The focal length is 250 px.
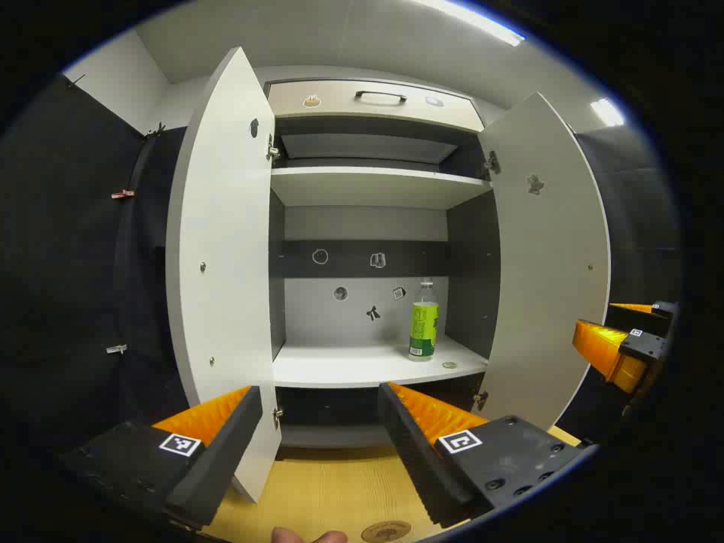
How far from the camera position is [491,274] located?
1.639 feet

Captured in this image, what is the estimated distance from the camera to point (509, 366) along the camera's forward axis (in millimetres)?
375

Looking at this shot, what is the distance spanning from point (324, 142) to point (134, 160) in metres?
0.883

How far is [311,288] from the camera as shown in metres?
0.669

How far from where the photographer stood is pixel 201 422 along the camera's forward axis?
7.6 centimetres

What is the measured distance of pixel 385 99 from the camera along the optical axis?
0.411 meters

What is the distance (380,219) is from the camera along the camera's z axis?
2.305ft

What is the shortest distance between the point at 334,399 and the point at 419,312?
1.266 ft

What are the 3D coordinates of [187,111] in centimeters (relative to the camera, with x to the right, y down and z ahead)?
(-81.2, -94.2, 70.7)

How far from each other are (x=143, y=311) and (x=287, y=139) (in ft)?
2.686

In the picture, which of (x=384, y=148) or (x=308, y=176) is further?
(x=384, y=148)

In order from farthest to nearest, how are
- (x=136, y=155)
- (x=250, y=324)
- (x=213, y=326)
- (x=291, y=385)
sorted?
(x=136, y=155) → (x=291, y=385) → (x=250, y=324) → (x=213, y=326)

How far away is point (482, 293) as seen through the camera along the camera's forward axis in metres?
0.537

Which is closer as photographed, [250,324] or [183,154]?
[183,154]

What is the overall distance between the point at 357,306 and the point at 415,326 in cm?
21.3

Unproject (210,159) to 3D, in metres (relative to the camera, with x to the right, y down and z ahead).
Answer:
(-0.132, -0.119, 0.165)

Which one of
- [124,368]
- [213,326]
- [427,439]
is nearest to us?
[427,439]

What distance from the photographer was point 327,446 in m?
0.392

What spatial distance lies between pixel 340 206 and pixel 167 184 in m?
0.726

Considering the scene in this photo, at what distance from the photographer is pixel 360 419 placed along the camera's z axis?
51.5 cm

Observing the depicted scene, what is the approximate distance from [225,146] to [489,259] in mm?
551

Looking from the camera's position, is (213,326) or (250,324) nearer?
(213,326)

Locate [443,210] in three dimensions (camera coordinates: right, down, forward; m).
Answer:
(0.266, -0.218, 0.716)
